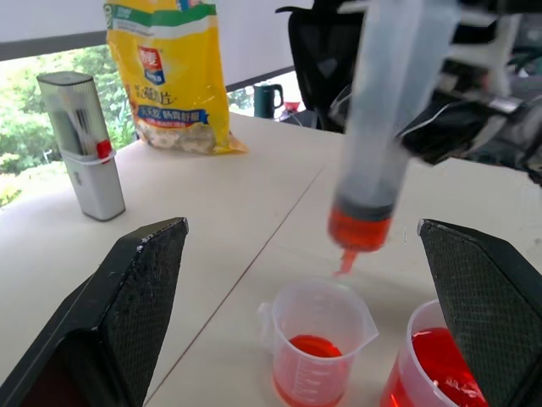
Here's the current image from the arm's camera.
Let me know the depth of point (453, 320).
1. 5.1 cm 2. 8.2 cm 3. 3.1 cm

2

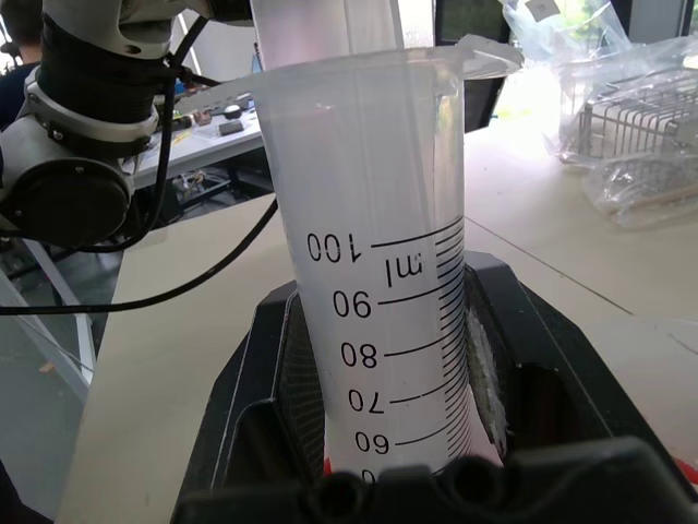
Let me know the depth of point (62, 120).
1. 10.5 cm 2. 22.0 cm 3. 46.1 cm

2

